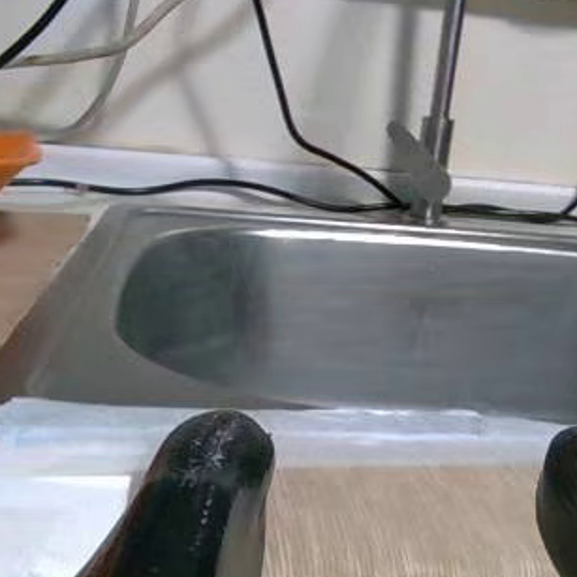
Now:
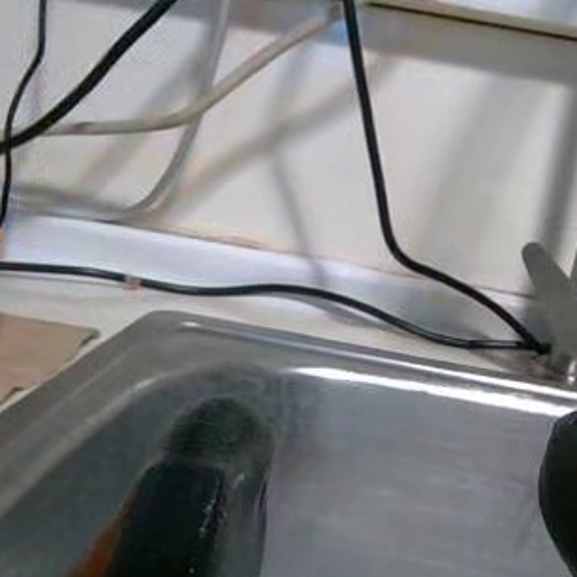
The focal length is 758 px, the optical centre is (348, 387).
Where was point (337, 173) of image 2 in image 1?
[233, 86]
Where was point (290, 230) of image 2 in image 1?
[200, 136]
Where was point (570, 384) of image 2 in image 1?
[429, 224]
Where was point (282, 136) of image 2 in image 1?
[186, 60]
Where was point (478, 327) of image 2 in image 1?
[354, 197]
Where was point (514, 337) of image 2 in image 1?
[383, 200]
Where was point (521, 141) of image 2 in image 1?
[370, 51]
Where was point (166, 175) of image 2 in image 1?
[97, 99]
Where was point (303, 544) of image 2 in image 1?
[258, 365]
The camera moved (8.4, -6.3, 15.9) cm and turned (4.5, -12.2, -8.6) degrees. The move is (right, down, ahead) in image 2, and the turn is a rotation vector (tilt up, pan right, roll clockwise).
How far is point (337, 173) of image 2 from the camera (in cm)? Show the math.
Same point in image 1: (233, 86)
Lens distortion: small
Corrected for the turn = (233, 86) rotated by (-4.5, 12.2, 8.6) degrees = (436, 152)
Parallax in x = 436 - 337 = 99 px
Pixels from centre = 436 - 348 = 88 px
Depth = (focal length * move right - pixels from centre * move ahead) / parallax = (758 * 8.4 - 88 * 15.9) / 99 = (6367.2 - 1399.2) / 99 = 4968 / 99 = 50.2 cm
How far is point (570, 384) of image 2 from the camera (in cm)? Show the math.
Same point in image 1: (429, 224)
Lens distortion: small
Corrected for the turn = (429, 224) rotated by (-4.5, 12.2, 8.6) degrees = (616, 306)
Parallax in y = 306 - 384 = -78 px
Pixels from centre = 306 - 387 = -81 px
Depth = (focal length * move down - pixels from centre * move ahead) / parallax = (758 * (-6.3) - (-81) * 15.9) / (-78) = (-4775.4 - (-1287.9)) / (-78) = -3487.5 / (-78) = 44.7 cm
